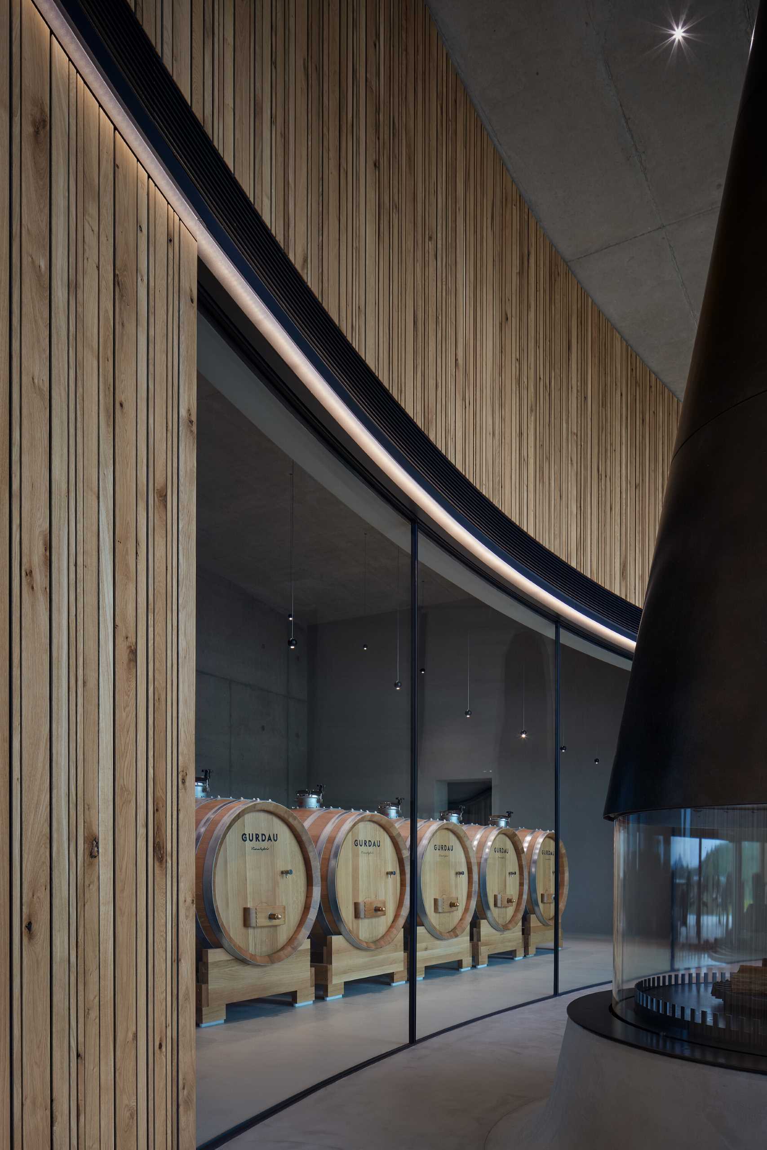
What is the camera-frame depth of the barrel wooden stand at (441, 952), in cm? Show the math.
Edges: (417, 953), (472, 953)
Real size parallel to the image plane ≈ 30.5 cm
Apparent size = 472 - 417 = 55 px
Focal length ≈ 980 px
Depth = focal length · real size / apparent size = 980 · 30.5 / 55 = 543.5 cm
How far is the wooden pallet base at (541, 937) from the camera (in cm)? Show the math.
Edges: (528, 912), (528, 955)
Real size parallel to the image plane ≈ 29.3 cm
Apparent size = 955 - 912 = 43 px
Depth = focal length · real size / apparent size = 980 · 29.3 / 43 = 667.8 cm
